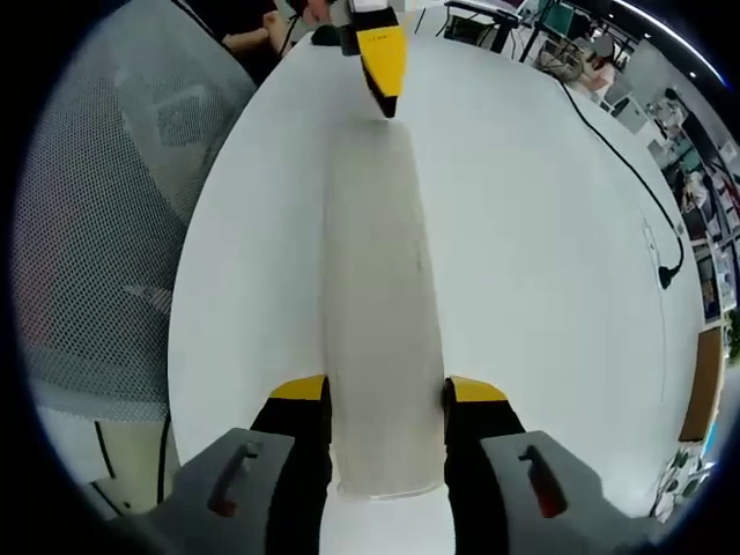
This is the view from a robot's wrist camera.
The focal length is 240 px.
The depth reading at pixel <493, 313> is 148 mm.
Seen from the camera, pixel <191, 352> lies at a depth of 120 mm.
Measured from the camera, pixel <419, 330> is 111 mm away.
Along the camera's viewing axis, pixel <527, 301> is 153 mm out.
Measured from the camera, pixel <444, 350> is 138 mm away.
